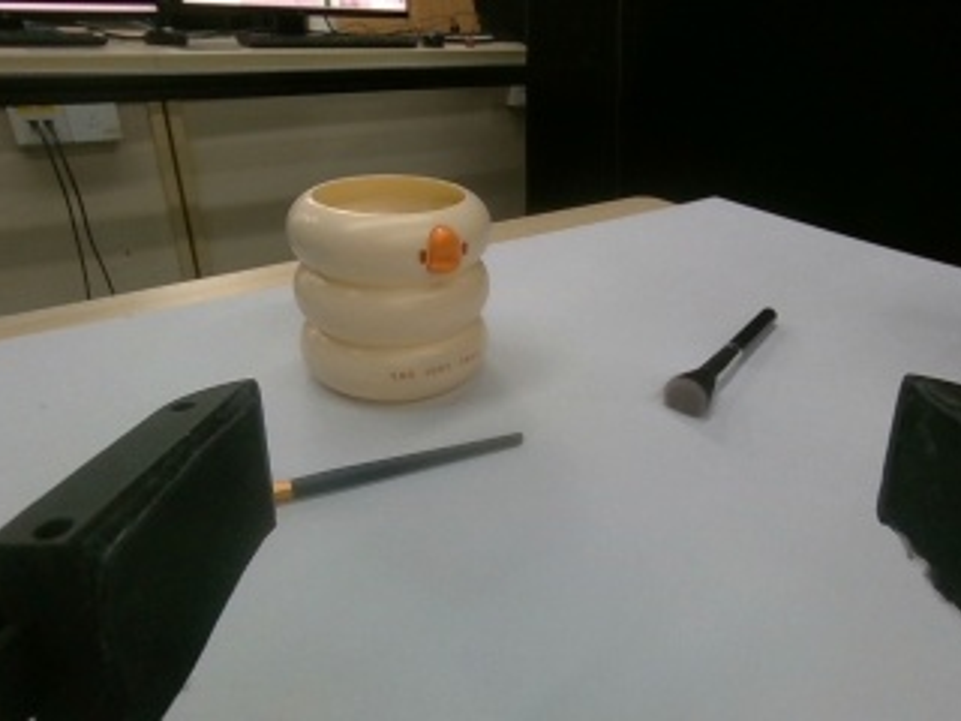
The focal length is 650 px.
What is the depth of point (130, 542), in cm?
6.1
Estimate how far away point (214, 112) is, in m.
1.39
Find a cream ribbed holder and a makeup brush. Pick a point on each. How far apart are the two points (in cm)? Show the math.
Cream ribbed holder: at (388, 232), depth: about 29.4 cm
Makeup brush: at (689, 389), depth: about 34.1 cm
Offset in the image plane: about 16.5 cm
Depth offset = 34.1 - 29.4 = 4.7 cm
Distance = sqrt(offset in the image plane^2 + depth offset^2) = sqrt(16.5^2 + 4.7^2) = 17.2 cm
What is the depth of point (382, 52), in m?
1.56
